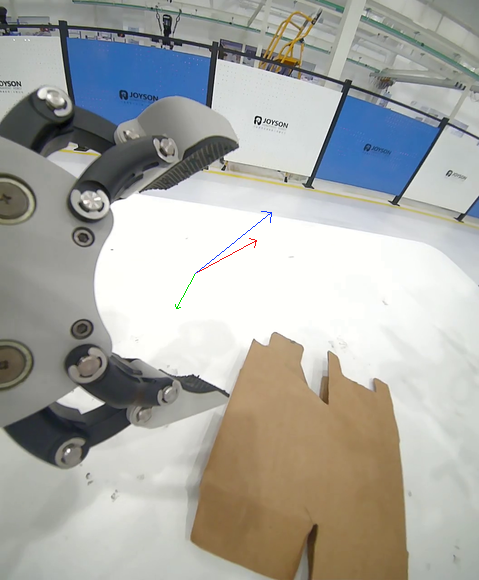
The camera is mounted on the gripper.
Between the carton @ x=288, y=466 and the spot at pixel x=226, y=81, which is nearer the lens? carton @ x=288, y=466
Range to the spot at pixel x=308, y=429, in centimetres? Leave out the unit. 16.5
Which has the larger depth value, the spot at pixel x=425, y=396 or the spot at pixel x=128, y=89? spot at pixel x=128, y=89
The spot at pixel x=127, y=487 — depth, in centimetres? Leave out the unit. 13.6
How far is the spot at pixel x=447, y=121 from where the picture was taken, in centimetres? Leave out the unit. 234.9
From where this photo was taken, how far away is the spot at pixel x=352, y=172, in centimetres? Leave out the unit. 274.9
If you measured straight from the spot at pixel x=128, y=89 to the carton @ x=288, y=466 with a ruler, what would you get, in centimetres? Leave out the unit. 300.4
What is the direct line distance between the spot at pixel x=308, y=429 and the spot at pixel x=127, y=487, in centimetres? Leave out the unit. 13.6
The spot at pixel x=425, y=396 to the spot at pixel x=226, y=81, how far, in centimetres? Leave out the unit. 286.3
